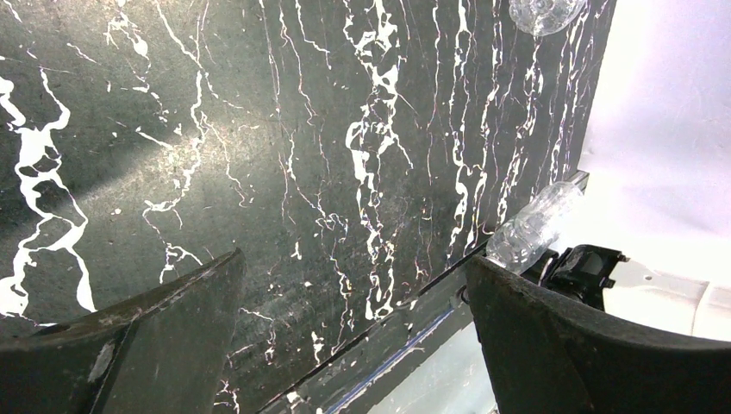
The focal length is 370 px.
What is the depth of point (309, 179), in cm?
26.8
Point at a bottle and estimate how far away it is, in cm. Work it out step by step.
Pixel: (519, 243)
Edge pixels: (520, 210), (552, 242)
Span in pixels = √((552 − 520)² + (242 − 210)²) = 45 px
Real span ≈ 6.0 cm
Depth = focal length × real span ÷ span in pixels = 370 × 6.0 ÷ 45 = 49.3 cm
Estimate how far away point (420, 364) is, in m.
0.491
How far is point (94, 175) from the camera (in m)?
0.177
